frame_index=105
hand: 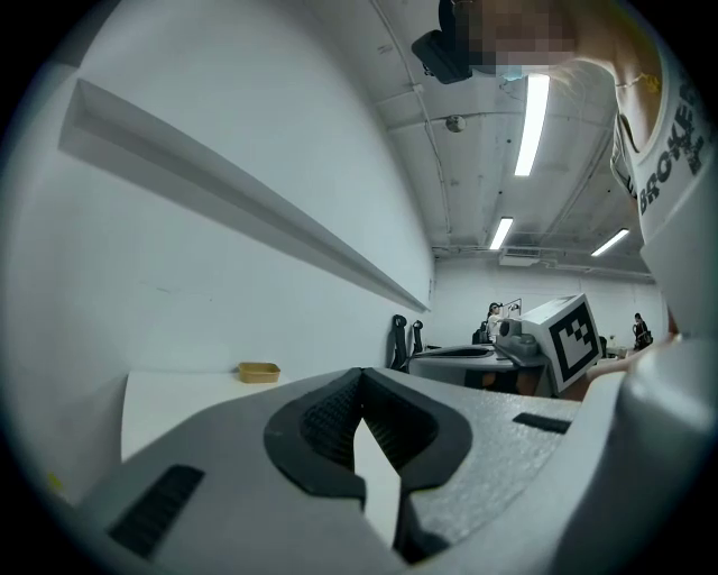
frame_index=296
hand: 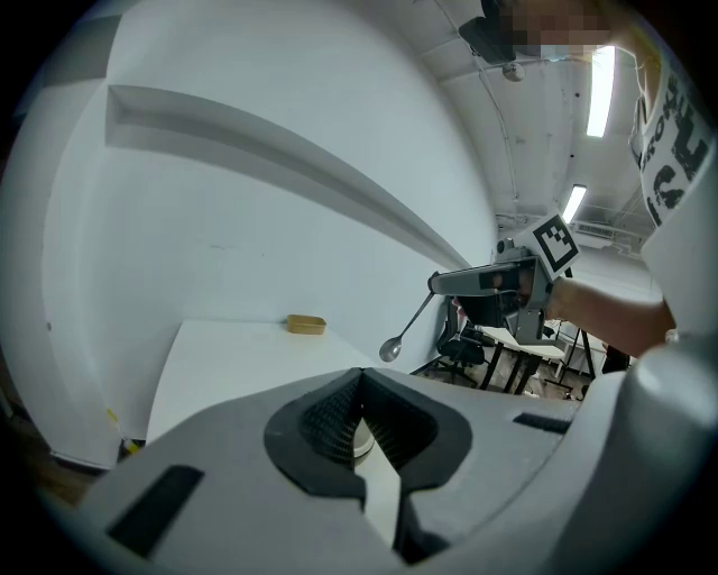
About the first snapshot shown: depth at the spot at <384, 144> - 1.51 m
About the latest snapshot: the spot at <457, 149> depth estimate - 1.36 m
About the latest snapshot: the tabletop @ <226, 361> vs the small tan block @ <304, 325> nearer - the tabletop
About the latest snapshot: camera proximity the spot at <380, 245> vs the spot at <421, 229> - the spot at <380, 245>
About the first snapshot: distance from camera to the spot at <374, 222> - 1.32 m
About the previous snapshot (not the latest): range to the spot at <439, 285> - 4.64 m
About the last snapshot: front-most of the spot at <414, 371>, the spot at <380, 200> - the spot at <380, 200>
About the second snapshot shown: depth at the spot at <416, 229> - 1.27 m
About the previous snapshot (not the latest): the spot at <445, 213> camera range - 2.84 m
